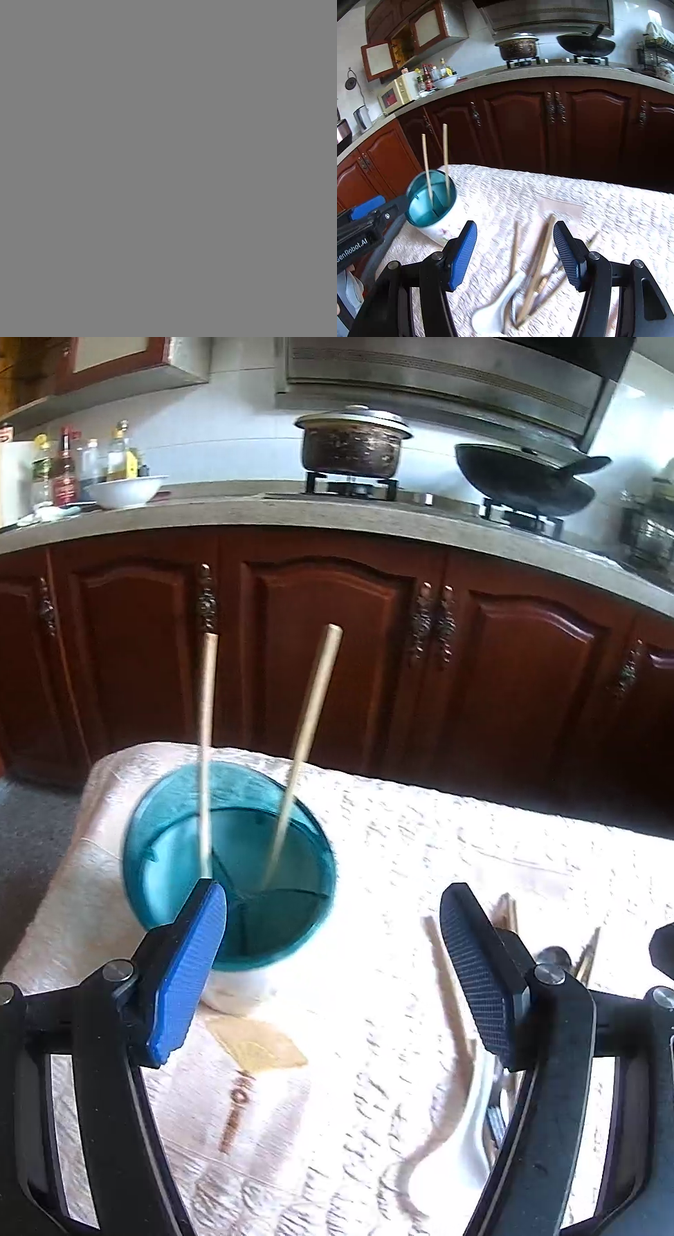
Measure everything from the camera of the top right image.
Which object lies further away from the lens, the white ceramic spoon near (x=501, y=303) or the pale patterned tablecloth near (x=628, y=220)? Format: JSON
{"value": "pale patterned tablecloth"}

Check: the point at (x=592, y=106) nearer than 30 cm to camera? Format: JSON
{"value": false}

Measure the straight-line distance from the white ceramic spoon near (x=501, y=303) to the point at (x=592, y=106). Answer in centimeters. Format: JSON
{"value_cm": 75.2}

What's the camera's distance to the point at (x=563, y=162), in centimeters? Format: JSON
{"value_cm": 83.3}

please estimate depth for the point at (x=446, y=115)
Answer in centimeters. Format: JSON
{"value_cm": 90.5}

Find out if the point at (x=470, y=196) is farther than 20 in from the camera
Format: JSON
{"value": false}

